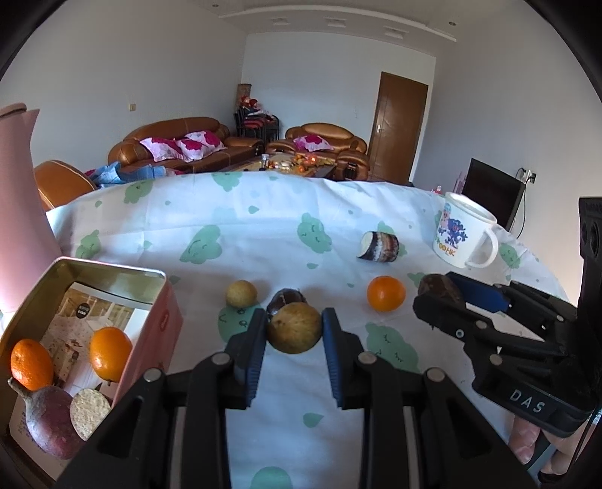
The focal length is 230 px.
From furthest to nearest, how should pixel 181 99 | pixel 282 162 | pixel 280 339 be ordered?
pixel 181 99 → pixel 282 162 → pixel 280 339

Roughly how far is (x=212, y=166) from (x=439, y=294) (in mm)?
2532

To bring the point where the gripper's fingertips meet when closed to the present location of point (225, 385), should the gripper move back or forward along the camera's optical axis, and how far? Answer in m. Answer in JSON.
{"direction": "back", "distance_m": 0.063}

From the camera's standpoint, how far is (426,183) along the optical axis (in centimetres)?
312.9

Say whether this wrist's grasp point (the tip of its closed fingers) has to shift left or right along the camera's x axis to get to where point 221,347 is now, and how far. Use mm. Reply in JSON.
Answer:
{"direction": "left", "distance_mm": 56}

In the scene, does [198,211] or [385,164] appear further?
[385,164]

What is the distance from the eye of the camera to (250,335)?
92mm

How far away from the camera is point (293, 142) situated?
3164 mm

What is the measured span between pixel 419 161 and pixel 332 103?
73.65 inches

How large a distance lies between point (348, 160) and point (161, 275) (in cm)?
324.1

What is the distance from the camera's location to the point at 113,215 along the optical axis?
0.238 metres

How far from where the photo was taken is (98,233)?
22.7 centimetres

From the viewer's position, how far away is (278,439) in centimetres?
10.9

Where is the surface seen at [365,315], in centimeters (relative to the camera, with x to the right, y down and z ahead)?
(6.7, 5.5, 20.4)

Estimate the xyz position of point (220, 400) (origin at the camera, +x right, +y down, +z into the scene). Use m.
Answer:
(-0.024, 0.046, 0.061)

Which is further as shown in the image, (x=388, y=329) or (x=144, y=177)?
(x=144, y=177)

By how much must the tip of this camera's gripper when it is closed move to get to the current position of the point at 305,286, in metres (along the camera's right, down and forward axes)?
(0.011, -0.005, 0.099)

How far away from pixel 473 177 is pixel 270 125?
3.291 meters

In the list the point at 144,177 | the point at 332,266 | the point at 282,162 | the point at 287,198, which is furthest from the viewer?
the point at 282,162

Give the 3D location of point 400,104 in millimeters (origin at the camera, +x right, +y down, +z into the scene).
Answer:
(1867, -2698, 3067)

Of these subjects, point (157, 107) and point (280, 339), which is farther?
point (157, 107)

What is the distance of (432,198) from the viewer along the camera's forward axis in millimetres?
391

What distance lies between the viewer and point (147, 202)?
258mm

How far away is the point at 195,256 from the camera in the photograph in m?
0.247

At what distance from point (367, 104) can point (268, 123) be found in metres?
1.789

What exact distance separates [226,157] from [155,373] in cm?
277.5

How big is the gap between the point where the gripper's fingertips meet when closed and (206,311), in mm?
97
